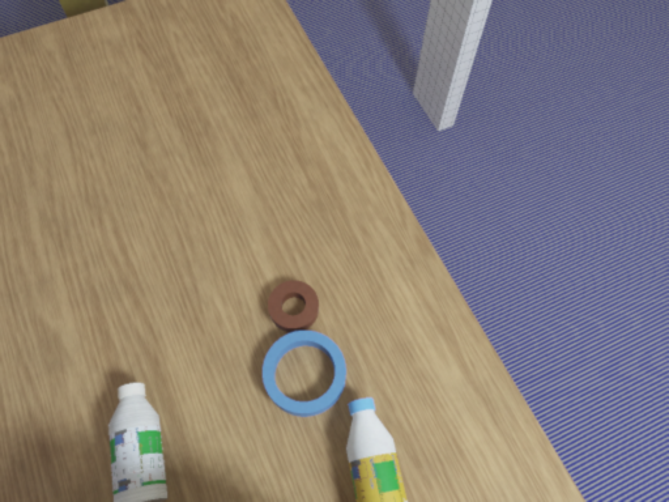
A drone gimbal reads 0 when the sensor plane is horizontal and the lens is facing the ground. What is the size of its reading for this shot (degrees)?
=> 26
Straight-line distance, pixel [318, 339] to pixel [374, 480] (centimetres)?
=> 18.0
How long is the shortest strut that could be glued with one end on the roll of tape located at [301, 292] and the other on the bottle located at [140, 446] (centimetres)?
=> 17.2
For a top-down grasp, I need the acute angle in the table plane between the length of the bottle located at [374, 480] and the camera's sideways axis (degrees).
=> 79
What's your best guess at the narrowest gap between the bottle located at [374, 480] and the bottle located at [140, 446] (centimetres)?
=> 20.5
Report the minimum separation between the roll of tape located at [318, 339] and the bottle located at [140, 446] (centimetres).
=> 12.7
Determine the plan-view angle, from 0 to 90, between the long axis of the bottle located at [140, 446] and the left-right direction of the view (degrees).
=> 76
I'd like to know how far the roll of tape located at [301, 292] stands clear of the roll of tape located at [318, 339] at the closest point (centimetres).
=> 0.6
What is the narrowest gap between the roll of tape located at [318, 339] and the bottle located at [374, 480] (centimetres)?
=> 1.6
